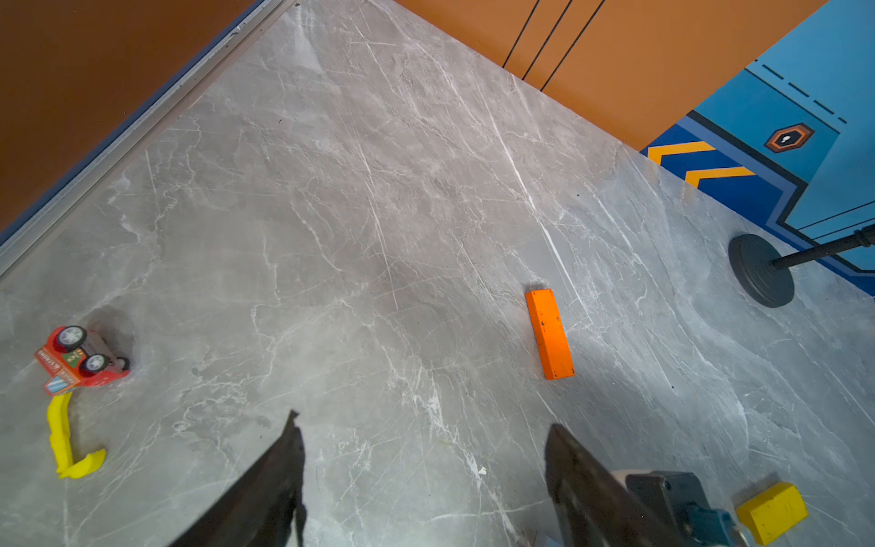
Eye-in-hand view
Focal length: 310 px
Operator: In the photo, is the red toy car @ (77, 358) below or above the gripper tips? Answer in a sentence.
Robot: The red toy car @ (77, 358) appears above the gripper tips in the photo.
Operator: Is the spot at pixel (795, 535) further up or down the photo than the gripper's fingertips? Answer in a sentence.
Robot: In the photo, the spot at pixel (795, 535) appears further down.
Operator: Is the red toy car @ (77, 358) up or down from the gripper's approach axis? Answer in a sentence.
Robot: In the gripper frame, the vertical direction toward the red toy car @ (77, 358) is down.
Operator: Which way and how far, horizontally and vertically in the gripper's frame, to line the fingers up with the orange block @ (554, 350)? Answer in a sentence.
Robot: The sideways and vertical offset from the gripper's axis to the orange block @ (554, 350) is 13.3 cm right and 13.0 cm down.
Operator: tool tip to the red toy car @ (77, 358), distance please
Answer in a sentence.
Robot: The red toy car @ (77, 358) is 25.4 cm away.
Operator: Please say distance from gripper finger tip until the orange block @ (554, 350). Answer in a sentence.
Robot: The gap is 26.6 cm.
